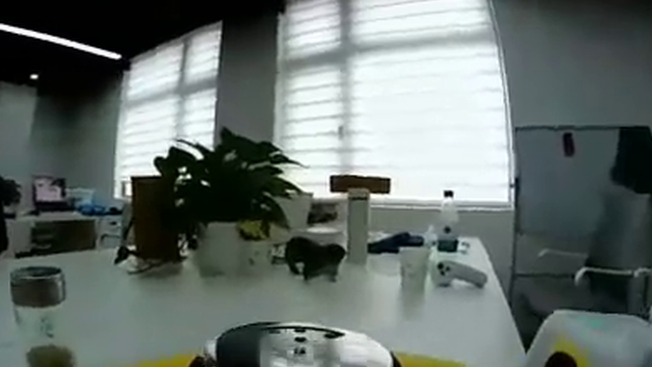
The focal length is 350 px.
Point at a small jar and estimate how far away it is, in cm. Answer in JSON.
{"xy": [37, 286], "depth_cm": 22.4}
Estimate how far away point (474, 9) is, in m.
1.955
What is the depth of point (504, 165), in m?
1.917
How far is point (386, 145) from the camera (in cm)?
231.0
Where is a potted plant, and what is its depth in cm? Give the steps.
Position in the image: (225, 186)
Endpoints: (200, 143), (264, 241)
Size in pixels = sqrt((264 - 200)^2 + (241 - 143)^2) = 117 px
Actual size ≈ 30.4 cm
Depth = focal length * actual size / size in pixels = 350 * 30.4 / 117 = 90.9 cm
